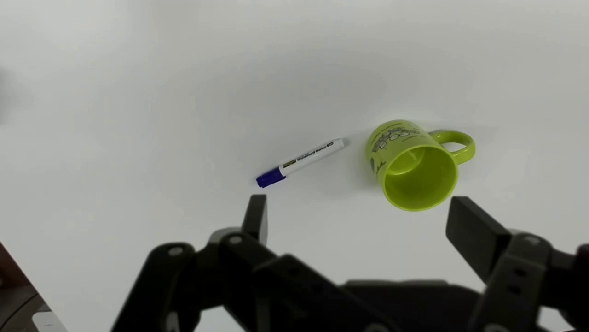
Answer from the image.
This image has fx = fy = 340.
Q: Nearer to camera: point (42,273), or point (126,166)?
A: point (126,166)
Q: distance camera point (425,163)
A: 44.6 cm
Q: For the log: distance between point (126,166) and point (72,65)?
A: 14.2 cm
Q: Point (398,168) to point (42,273), how far?
A: 59.5 cm
Q: Tell me how far into the scene point (72,65) sits, measured from the camera.
A: 41.8 cm
Q: Say the depth of point (313,89).
A: 43.3 cm
Q: Distance of point (398,168) from camera < 31 cm? (Y/N)
A: N
Q: Point (337,126) — depth?
A: 45.5 cm
